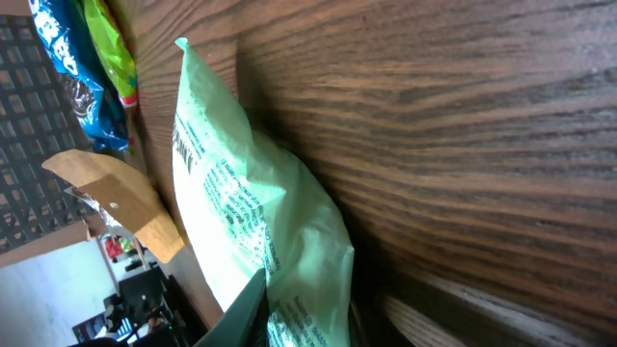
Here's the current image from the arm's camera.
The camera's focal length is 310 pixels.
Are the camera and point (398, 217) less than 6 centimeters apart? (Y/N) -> N
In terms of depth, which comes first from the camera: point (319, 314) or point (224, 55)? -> point (319, 314)
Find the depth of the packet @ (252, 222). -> 8.7 centimeters
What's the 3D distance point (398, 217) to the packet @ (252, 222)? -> 4.0 centimeters
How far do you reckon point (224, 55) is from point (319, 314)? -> 11.1 centimeters
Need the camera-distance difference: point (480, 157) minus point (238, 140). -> -3.2 centimeters
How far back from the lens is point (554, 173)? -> 5.3 centimeters
